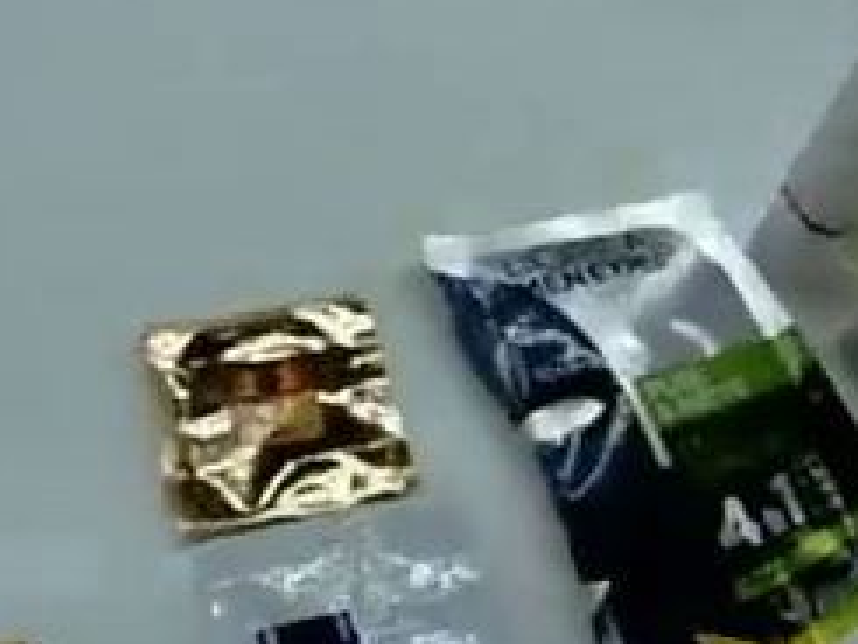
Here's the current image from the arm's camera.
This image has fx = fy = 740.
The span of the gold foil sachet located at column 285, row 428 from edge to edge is 2.3 inches.
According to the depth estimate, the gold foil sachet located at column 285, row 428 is 7.6 inches from the camera.
